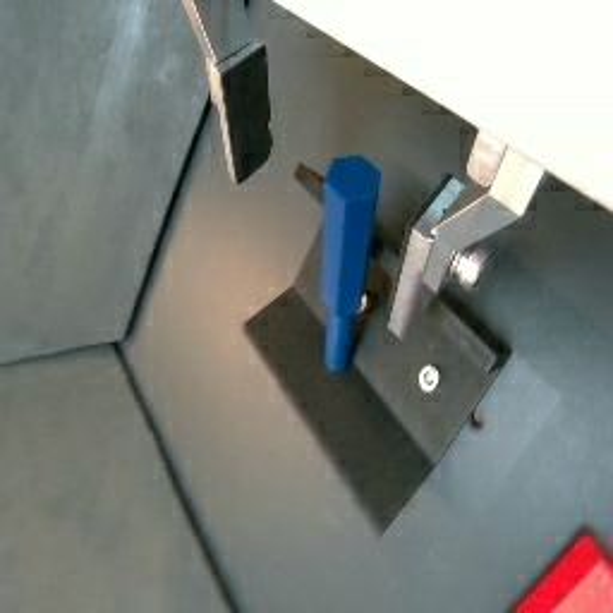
Say the depth of the surface at (123,539).
[A] 20.7cm [B] 14.3cm [C] 30.0cm [D] 9.8cm
Answer: C
I'd like the distance from the camera to the surface at (496,516).
[A] 18.2cm [B] 8.4cm [C] 84.8cm [D] 39.3cm
Answer: A
Estimate the real-world distance between the surface at (288,106) and the surface at (178,120).
[A] 10.5cm [B] 5.4cm [C] 20.5cm [D] 39.8cm
Answer: A
How much distance separates the camera from the surface at (216,116)?
[A] 31.3cm [B] 21.4cm [C] 45.9cm
Answer: A
So how far away from us is the surface at (101,65) in this picture?
[A] 21.2cm [B] 42.7cm [C] 30.1cm
Answer: C
closer one? the surface at (288,106) / the surface at (178,120)
[A] the surface at (288,106) [B] the surface at (178,120)
Answer: A
What is the distance between the camera and the surface at (348,480)?
[A] 18.9cm [B] 13.4cm
Answer: A
